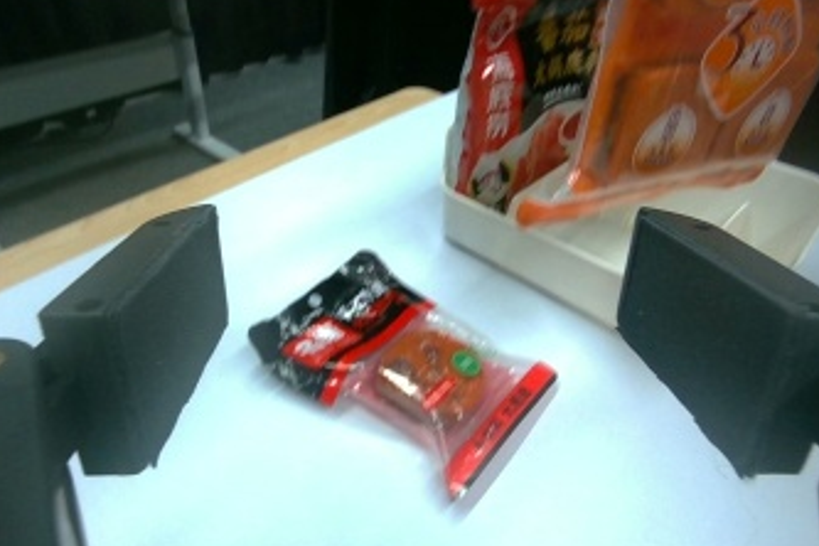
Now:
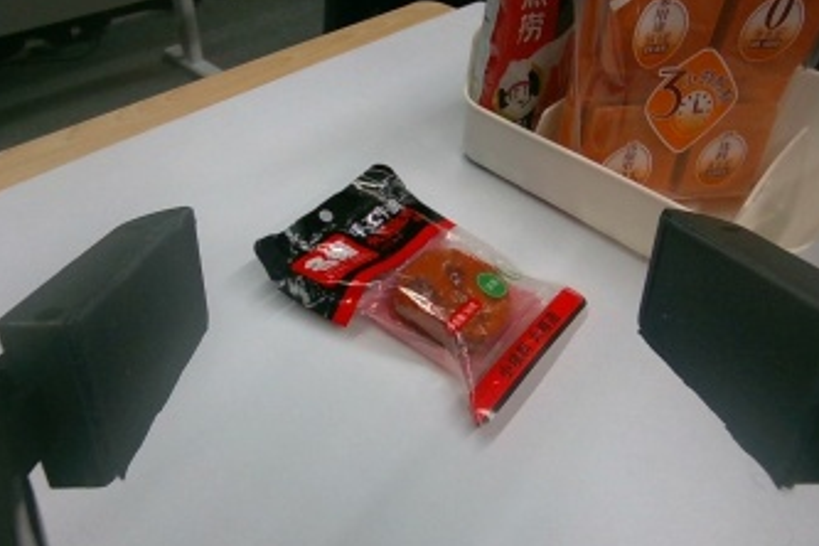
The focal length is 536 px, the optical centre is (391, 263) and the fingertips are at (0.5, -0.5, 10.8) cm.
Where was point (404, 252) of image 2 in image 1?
[386, 333]
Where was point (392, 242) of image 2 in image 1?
[375, 324]
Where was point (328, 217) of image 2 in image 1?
[317, 302]
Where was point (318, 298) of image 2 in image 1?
[306, 380]
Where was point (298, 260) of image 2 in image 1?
[288, 344]
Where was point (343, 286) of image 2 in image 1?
[329, 368]
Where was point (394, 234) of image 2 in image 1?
[378, 316]
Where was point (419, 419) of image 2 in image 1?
[397, 494]
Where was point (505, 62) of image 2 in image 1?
[476, 156]
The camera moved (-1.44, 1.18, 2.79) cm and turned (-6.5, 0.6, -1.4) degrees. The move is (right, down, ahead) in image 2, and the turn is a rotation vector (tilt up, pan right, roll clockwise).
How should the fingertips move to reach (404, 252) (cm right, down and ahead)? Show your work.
Match in image 1: (386, 333)
Lens distortion: small
With the camera's turn undone = (386, 333) rotated by (6.5, -0.6, 1.4) degrees = (379, 272)
Parallax in x = 379 - 404 = -25 px
Pixels from centre = 379 - 391 = -12 px
Depth = (focal length × move right - pixels from centre × move ahead) / parallax = (536 × (-1.44) - (-12) × 2.79) / (-25) = (-771.84 - (-33.48)) / (-25) = -738.36 / (-25) = 29.5 cm
Right of the camera = (x - centre x) × depth / focal length = (404 - 391) × 29.5 / 536 = 0.7 cm
Down from the camera = (y - centre y) × depth / focal length = (252 - 263) × 29.5 / 536 = -0.6 cm
Offset = (right, down, depth) - fingertips = (0.7, -0.6, 29.5) - (0.5, -0.5, 10.8) = (0.2, -0.1, 18.7) cm
Would closing now pinch that exact spot? no
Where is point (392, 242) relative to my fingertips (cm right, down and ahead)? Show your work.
Match in image 1: (375, 324)
Lens distortion: small
With the camera's turn undone = (375, 324) rotated by (6.5, -0.6, 1.4) degrees = (369, 262)
Parallax in x = 369 - 392 = -23 px
Pixels from centre = 369 - 391 = -22 px
Depth = (focal length × move right - pixels from centre × move ahead) / parallax = (536 × (-1.44) - (-22) × 2.79) / (-23) = (-771.84 - (-61.38)) / (-23) = -710.46 / (-23) = 30.9 cm
Right of the camera = (x - centre x) × depth / focal length = (392 - 391) × 30.9 / 536 = 0.1 cm
Down from the camera = (y - centre y) × depth / focal length = (242 - 263) × 30.9 / 536 = -1.2 cm
Offset = (right, down, depth) - fingertips = (0.1, -1.2, 30.9) - (0.5, -0.5, 10.8) = (-0.4, -0.7, 20.1) cm
Would closing now pinch that exact spot? no
